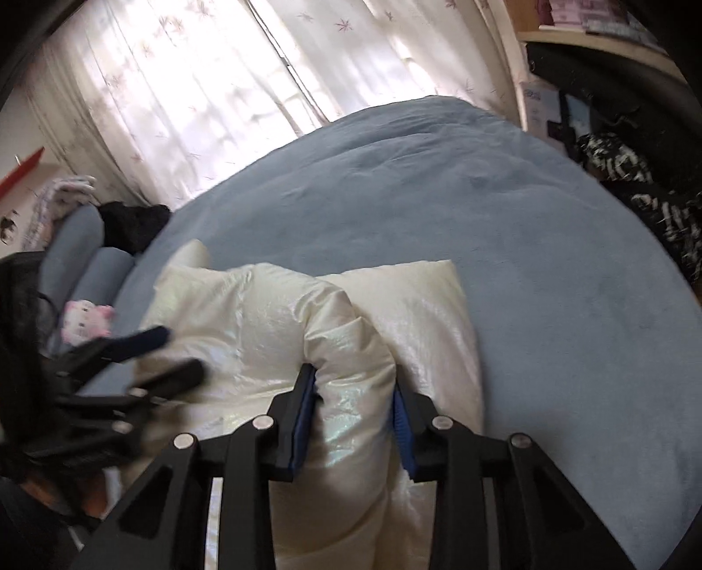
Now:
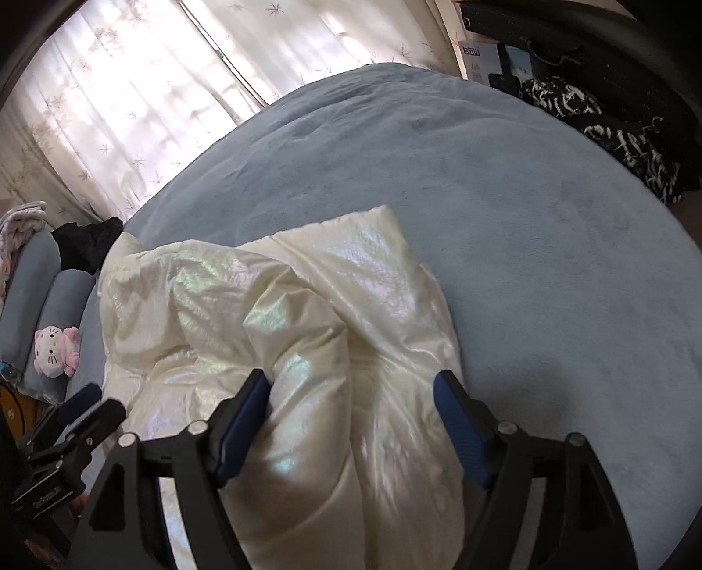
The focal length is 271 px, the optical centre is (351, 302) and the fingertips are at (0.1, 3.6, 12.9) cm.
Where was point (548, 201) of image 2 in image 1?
[585, 294]
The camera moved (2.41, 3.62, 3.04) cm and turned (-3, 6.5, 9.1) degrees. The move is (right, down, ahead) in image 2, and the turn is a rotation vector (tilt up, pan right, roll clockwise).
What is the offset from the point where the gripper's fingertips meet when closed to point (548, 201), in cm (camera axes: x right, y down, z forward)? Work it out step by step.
In image 1: (585, 294)
Lens distortion: too large to triangulate
Depth: about 18.0 cm
Right of the camera: about 17.5 cm
Down from the camera: about -8.9 cm
From the fingertips = (right, down, depth) - fingertips = (17.5, -8.9, 18.0) - (0.1, 3.6, 12.9) = (17.4, -12.5, 5.1) cm
Is that point where the fingertips would close? no
